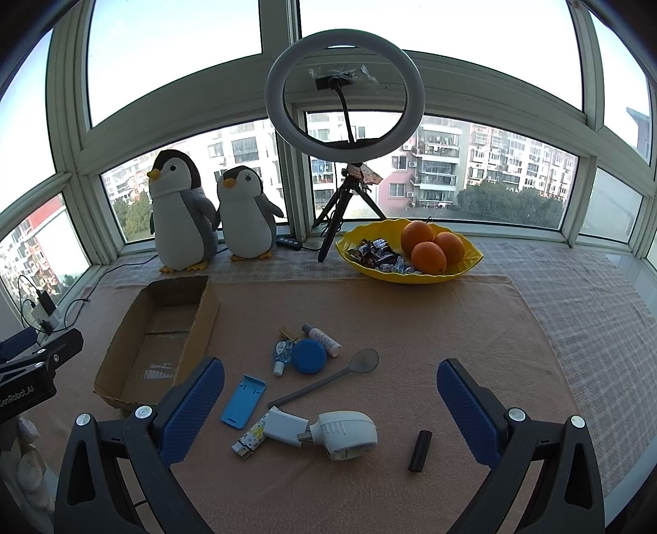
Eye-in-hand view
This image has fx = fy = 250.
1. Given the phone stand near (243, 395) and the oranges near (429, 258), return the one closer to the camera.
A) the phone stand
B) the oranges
A) the phone stand
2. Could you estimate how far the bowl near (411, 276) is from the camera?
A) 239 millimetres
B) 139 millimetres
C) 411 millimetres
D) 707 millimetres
C) 411 millimetres
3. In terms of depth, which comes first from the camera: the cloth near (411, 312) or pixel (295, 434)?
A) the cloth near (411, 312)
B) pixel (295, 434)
B) pixel (295, 434)
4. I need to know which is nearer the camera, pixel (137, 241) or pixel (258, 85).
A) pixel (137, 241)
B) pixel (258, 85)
B) pixel (258, 85)
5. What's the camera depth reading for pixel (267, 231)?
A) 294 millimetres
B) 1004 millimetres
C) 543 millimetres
C) 543 millimetres
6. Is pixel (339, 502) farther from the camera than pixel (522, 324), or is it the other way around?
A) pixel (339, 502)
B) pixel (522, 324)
B) pixel (522, 324)
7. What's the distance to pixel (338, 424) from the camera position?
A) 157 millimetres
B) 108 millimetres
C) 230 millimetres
C) 230 millimetres
